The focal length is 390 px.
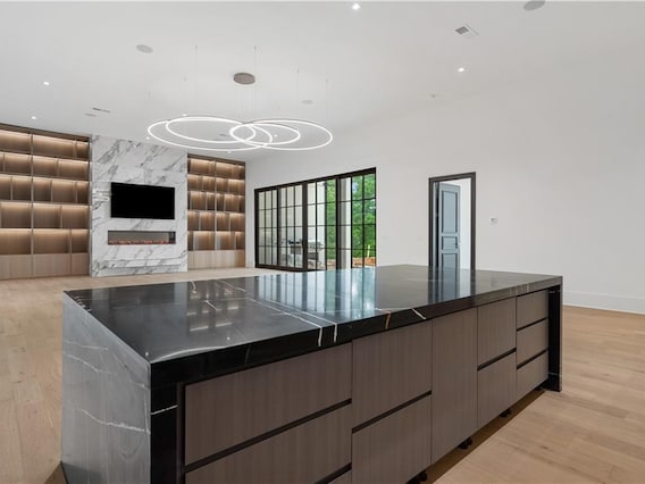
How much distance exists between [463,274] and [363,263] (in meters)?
5.89

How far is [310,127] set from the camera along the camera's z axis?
317 inches

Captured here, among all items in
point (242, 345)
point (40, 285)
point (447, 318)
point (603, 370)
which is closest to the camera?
point (242, 345)

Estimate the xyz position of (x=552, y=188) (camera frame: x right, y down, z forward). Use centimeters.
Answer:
(333, -78, 556)

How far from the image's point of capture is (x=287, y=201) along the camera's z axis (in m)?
10.5

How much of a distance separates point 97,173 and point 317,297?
9.17 meters

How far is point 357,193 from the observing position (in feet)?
28.3

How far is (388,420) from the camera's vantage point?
1.36 meters

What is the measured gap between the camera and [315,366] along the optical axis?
1.11 metres

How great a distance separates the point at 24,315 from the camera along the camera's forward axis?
184 inches

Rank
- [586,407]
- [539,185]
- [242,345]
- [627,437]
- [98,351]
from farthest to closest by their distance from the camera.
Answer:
1. [539,185]
2. [586,407]
3. [627,437]
4. [98,351]
5. [242,345]

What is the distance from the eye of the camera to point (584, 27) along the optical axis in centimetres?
436

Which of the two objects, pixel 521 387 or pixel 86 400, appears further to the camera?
pixel 521 387

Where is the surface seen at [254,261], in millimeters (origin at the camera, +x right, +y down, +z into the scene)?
(-2016, 595, 11598)

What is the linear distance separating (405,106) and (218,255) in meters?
7.10

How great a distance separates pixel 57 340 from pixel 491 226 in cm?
597

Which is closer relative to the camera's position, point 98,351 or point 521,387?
point 98,351

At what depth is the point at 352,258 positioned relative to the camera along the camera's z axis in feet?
28.8

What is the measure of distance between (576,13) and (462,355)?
169 inches

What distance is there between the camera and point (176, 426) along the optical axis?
0.85 meters

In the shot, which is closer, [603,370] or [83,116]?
[603,370]

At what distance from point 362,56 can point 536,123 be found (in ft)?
9.20

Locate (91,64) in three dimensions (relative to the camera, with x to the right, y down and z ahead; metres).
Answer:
(-3.16, -2.43, 5.32)
